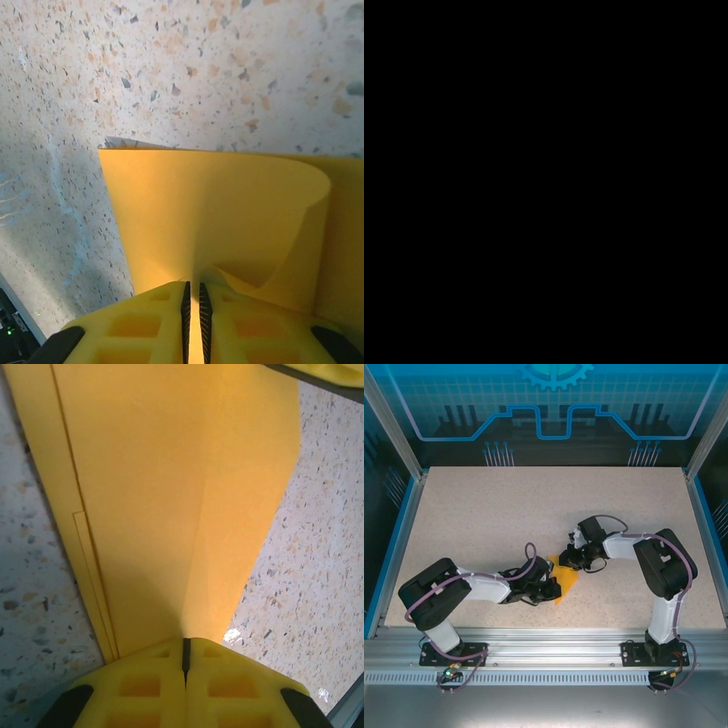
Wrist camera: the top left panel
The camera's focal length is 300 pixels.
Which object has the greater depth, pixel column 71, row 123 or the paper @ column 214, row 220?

Pixel column 71, row 123 is more distant.

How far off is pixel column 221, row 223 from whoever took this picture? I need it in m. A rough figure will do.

I'd say 0.08 m.

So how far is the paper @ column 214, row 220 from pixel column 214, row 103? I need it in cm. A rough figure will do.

roughly 3 cm

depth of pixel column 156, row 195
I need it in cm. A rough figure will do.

The camera is 9 cm from pixel column 156, row 195.

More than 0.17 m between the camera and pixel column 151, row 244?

Nope.

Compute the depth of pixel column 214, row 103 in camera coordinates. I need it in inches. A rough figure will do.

That's 3 in.

